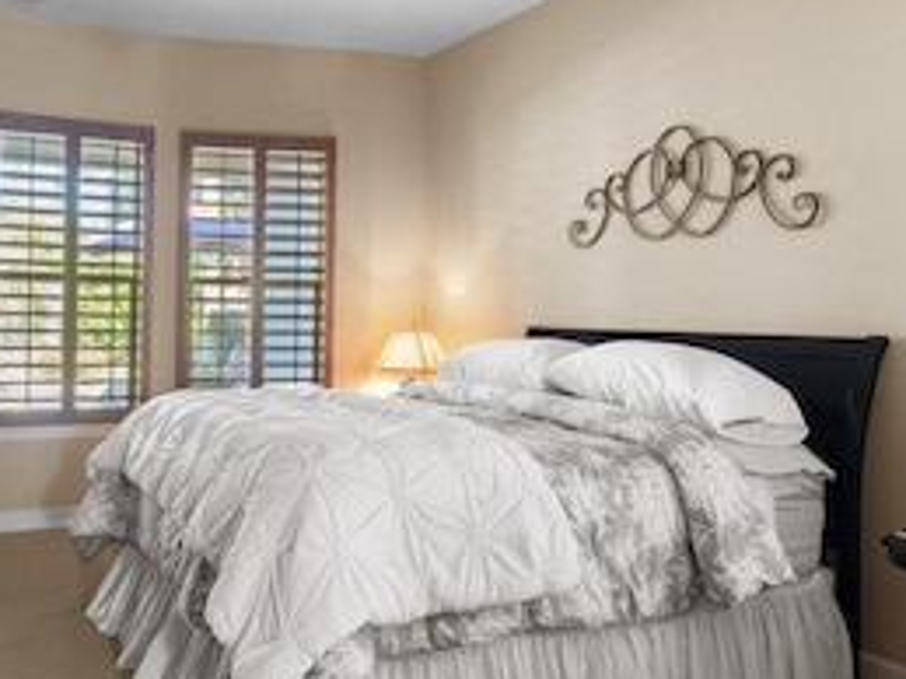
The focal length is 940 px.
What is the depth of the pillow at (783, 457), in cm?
318.8
